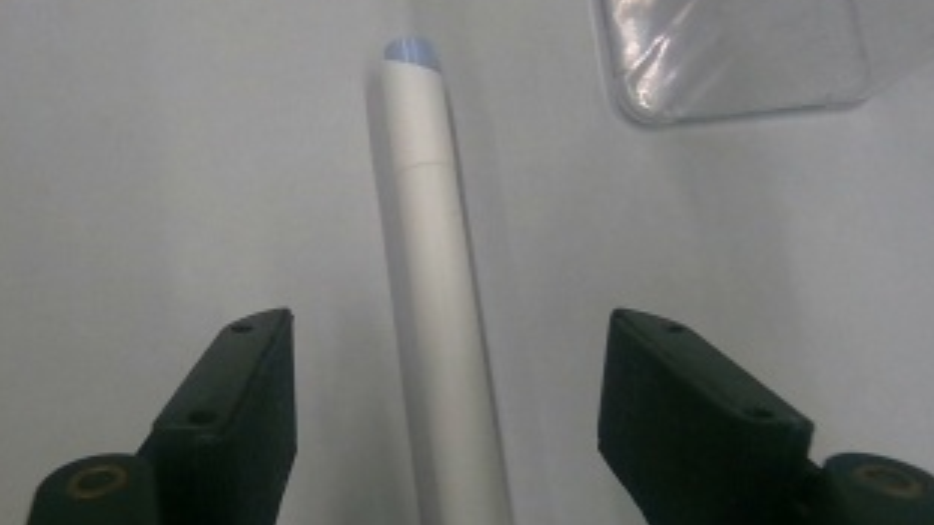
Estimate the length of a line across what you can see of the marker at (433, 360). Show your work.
True size ≈ 1.7 cm
Edge pixels: (404, 364), (484, 354)
Apparent size = √((484 − 404)² + (364 − 354)²) = 81 px
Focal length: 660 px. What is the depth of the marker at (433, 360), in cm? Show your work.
Distance = focal length × true size / apparent size = 660 × 1.7 / 81 = 13.9 cm
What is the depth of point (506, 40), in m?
0.15
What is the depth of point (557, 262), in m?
0.14
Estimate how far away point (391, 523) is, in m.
0.14
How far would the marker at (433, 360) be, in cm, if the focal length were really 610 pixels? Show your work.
Distance = focal length × true size / apparent size = 610 × 1.7 / 81 = 12.8 cm
